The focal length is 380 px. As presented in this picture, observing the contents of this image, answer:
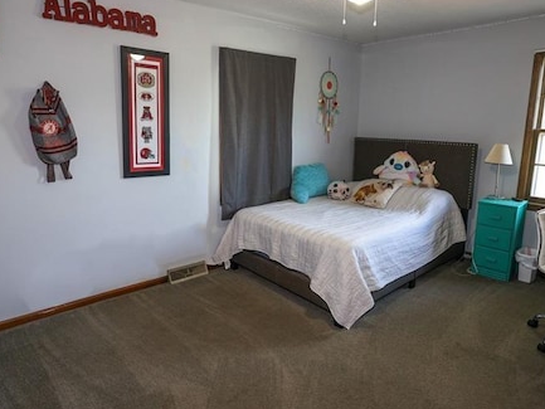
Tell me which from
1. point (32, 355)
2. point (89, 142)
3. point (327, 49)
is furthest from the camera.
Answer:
point (327, 49)

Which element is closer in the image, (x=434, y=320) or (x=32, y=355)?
(x=32, y=355)

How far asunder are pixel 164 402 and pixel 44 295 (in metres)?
1.39

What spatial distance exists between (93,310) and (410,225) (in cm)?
264

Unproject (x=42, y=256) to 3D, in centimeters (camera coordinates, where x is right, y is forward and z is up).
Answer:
(-166, 274, -37)

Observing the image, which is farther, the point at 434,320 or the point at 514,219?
the point at 514,219

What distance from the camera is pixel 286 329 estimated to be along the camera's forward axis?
2.73m

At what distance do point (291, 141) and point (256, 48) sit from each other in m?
1.02

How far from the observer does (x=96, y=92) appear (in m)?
2.77

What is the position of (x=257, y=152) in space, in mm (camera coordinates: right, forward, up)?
(-154, 3813, 522)

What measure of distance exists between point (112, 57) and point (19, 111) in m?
0.76

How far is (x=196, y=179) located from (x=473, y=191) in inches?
112

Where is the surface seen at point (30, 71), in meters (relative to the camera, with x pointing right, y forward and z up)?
(-1.61, 2.48, 0.89)

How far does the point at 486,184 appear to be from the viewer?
156 inches

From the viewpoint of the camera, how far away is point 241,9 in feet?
10.9

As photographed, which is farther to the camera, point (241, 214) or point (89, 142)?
point (241, 214)

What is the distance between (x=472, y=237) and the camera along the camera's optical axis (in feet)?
13.5

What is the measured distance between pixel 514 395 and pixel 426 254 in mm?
1461

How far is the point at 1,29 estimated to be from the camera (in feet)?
7.67

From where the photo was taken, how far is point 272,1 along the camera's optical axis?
3.08m

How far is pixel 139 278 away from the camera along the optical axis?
329 centimetres

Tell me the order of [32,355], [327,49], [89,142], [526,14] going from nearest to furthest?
[32,355], [89,142], [526,14], [327,49]

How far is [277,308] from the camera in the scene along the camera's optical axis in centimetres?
302
